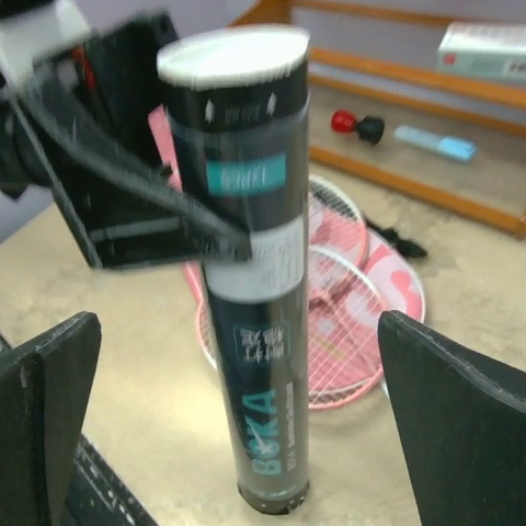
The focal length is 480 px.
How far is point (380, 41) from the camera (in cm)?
72.3
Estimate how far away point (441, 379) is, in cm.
10.2
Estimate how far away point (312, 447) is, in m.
0.482
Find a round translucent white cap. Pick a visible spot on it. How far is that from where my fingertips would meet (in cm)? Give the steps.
Where the fingertips would meet: pixel (238, 319), depth ≈ 15.0 cm
Round translucent white cap: pixel (246, 55), depth ≈ 19.9 cm
Ahead = object depth - fingertip depth = 19.9 - 15.0 = 4.9 cm
Right of the fingertips ≈ 0.3 cm
Down from the fingertips ≈ -10.5 cm
Distance = sqrt(ahead^2 + right^2 + down^2) = sqrt(4.9^2 + 0.3^2 + (-10.5)^2) = 11.6 cm
